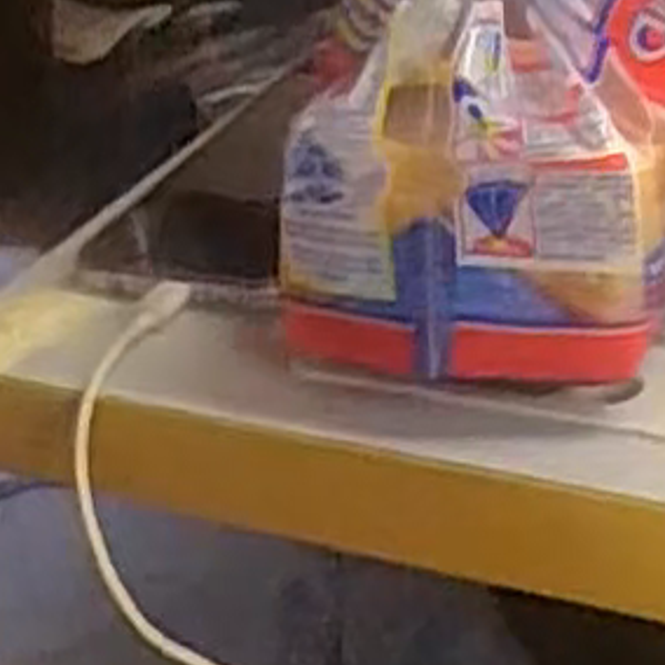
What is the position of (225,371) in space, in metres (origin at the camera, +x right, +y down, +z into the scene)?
(-0.030, 0.011, 0.453)

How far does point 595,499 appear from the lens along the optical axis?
0.37 meters

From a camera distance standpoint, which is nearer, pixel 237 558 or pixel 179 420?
pixel 179 420

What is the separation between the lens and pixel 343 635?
3.022 ft

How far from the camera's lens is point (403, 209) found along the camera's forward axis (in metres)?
0.40

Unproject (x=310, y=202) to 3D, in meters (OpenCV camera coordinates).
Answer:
(-0.006, -0.033, 0.409)

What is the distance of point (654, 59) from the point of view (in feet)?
1.26

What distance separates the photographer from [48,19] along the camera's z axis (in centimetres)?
97.1

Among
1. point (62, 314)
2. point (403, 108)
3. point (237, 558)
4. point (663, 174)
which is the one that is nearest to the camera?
point (663, 174)

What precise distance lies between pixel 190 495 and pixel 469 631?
1.563 ft

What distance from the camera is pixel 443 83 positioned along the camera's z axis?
39.8 centimetres

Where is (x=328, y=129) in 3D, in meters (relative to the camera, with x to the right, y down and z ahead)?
(-0.001, -0.050, 0.396)

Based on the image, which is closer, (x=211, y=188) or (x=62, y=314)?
(x=62, y=314)

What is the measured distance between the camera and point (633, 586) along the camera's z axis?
38.3 centimetres

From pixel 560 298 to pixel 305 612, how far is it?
1.835ft

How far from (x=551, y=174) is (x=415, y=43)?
53 mm

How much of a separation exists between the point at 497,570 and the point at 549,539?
22mm

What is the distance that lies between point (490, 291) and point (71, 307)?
0.501ft

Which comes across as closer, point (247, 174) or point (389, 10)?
point (389, 10)

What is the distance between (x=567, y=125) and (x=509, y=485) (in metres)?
0.09

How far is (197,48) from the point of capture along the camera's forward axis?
3.103 feet

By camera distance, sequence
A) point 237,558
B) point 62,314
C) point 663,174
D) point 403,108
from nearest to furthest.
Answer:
point 663,174 → point 403,108 → point 62,314 → point 237,558

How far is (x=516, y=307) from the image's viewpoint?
0.39 meters
